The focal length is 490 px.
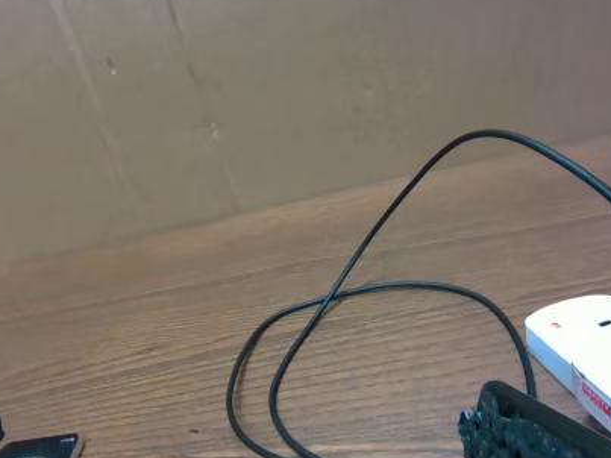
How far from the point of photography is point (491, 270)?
1.381ft

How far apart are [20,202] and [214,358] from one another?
1.488ft

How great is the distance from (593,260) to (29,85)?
2.091 ft

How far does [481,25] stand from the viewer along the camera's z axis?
0.544 meters

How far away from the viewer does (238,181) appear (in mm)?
635

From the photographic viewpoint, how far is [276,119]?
597 millimetres

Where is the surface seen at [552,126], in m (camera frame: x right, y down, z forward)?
(0.273, -0.115, 0.589)

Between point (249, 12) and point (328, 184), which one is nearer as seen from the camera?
point (249, 12)

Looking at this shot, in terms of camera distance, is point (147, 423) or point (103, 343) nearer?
point (147, 423)

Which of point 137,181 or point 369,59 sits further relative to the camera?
point 137,181

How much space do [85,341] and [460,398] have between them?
1.140ft

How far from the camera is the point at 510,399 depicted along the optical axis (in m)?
0.090

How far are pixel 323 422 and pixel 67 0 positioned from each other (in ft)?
1.770

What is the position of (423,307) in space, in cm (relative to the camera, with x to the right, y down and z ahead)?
(9.0, 6.1, 39.9)

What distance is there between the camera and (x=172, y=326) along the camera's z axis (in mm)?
456

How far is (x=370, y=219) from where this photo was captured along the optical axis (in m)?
0.545

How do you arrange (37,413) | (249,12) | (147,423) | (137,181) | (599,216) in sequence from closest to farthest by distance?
(147,423)
(37,413)
(599,216)
(249,12)
(137,181)

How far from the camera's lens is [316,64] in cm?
56.7

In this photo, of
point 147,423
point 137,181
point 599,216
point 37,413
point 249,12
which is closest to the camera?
point 147,423

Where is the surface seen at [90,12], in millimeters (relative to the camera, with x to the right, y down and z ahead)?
(-255, -257, 550)

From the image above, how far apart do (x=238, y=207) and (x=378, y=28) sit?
0.896 feet

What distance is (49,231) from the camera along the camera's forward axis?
2.243 ft

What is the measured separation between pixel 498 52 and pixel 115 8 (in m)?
0.431
